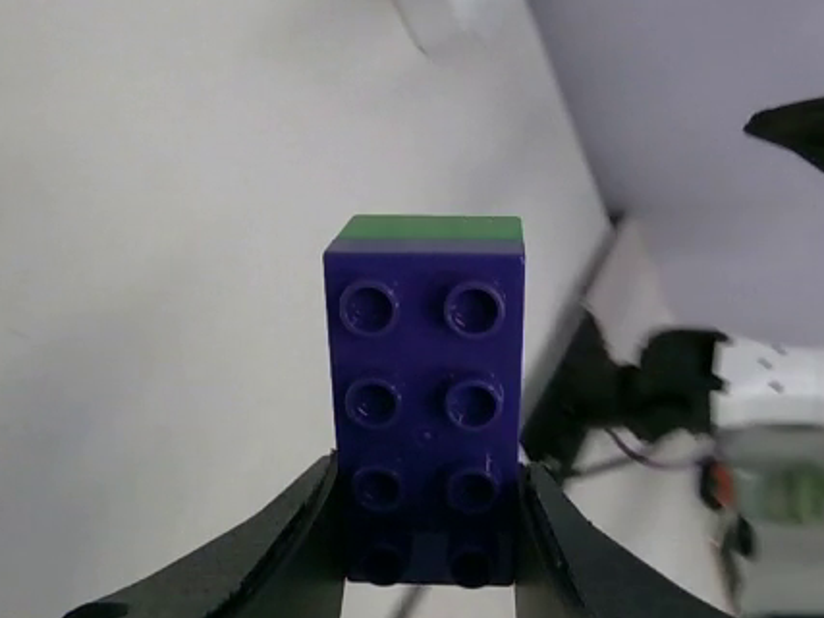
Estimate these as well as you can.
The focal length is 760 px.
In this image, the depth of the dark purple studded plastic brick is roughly 12.5 centimeters.
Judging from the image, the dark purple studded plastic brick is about 6.5 centimeters long.
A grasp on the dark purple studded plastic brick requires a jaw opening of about 3.0 centimeters.
